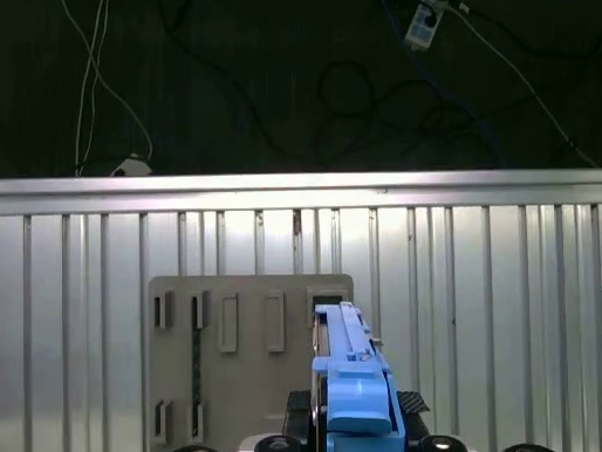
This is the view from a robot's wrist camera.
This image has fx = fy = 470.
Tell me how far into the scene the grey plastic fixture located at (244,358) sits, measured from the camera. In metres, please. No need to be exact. I'd estimate 0.47 metres.
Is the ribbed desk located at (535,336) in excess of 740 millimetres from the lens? no
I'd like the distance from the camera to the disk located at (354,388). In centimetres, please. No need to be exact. 13 centimetres, roughly.
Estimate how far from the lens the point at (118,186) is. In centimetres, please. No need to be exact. Looks like 49 centimetres.
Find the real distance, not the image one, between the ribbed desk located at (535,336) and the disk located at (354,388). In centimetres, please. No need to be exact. approx 42 centimetres
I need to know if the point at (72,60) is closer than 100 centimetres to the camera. no
